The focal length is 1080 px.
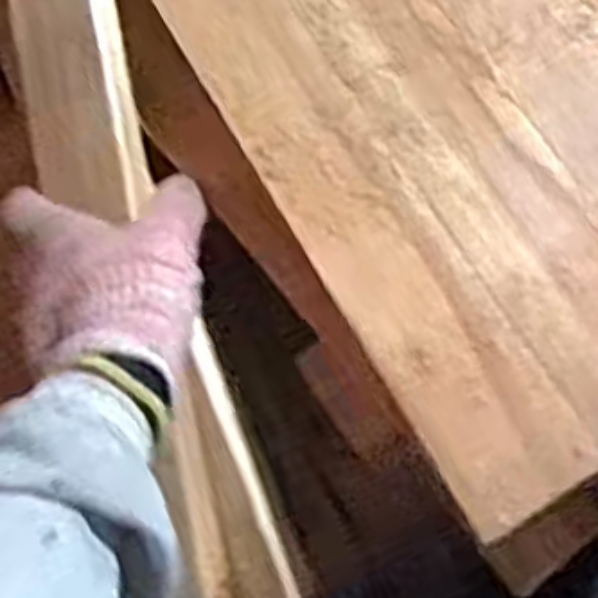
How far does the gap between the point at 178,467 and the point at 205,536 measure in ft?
0.122

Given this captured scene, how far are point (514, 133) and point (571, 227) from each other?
0.180 feet

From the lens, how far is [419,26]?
1.734 ft

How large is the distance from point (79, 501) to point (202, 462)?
0.513 feet

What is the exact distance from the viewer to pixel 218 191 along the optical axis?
22.10 inches

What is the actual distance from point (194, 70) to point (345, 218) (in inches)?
4.77

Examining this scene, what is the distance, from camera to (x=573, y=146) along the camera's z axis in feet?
1.588

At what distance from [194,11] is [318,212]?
0.459 feet

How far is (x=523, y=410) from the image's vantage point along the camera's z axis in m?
0.453

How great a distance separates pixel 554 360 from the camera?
45.4 centimetres

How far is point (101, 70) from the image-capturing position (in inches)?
22.54

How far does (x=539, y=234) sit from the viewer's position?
474mm

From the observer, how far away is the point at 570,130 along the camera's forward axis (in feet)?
1.595

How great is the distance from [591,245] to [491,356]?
0.217 feet

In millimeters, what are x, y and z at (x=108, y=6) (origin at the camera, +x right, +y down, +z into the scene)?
(-100, -155, 573)

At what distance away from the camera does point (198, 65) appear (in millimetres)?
556

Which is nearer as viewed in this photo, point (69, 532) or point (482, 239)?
point (69, 532)

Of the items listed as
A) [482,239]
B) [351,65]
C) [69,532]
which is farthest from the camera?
[351,65]

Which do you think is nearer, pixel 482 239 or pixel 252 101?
pixel 482 239

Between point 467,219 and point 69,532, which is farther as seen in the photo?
point 467,219

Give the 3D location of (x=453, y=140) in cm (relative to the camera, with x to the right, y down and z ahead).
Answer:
(7.3, -7.4, 50.3)

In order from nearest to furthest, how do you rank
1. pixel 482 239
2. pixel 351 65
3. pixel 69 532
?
1. pixel 69 532
2. pixel 482 239
3. pixel 351 65

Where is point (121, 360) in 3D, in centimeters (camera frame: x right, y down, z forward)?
(-7.5, 2.5, 47.0)
